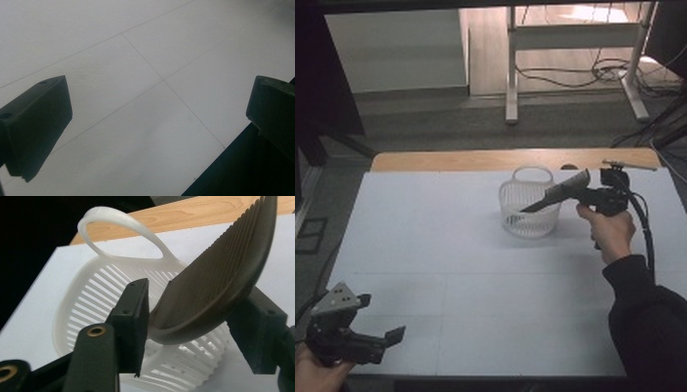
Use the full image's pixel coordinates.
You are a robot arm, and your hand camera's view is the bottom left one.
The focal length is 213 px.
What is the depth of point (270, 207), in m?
0.064
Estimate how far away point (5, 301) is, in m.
1.003
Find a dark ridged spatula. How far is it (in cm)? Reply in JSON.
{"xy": [216, 275], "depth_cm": 6.5}
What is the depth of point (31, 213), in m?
1.107
